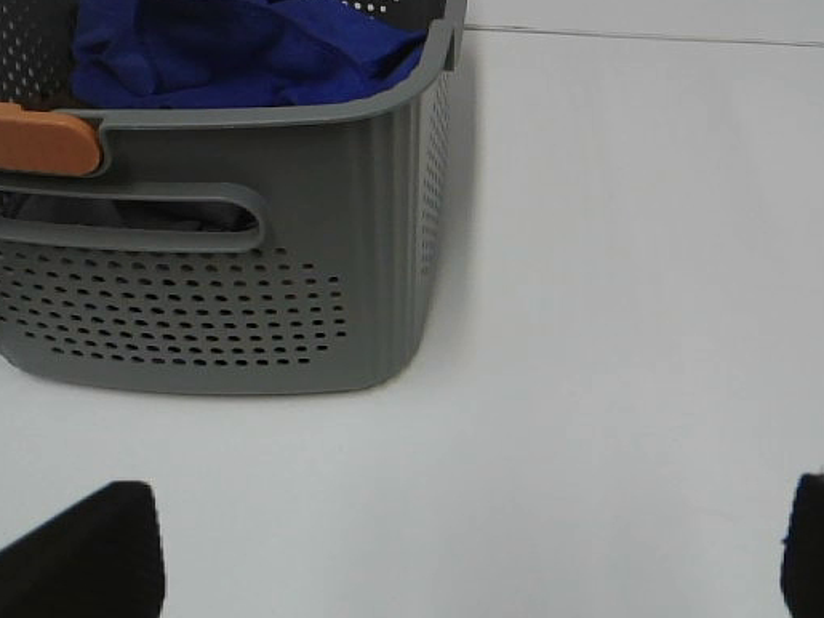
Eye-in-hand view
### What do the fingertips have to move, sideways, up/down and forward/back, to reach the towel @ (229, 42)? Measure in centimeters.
14.0 cm to the left, then 6.3 cm up, then 40.4 cm forward

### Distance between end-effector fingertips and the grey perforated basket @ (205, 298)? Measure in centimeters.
27.2 cm

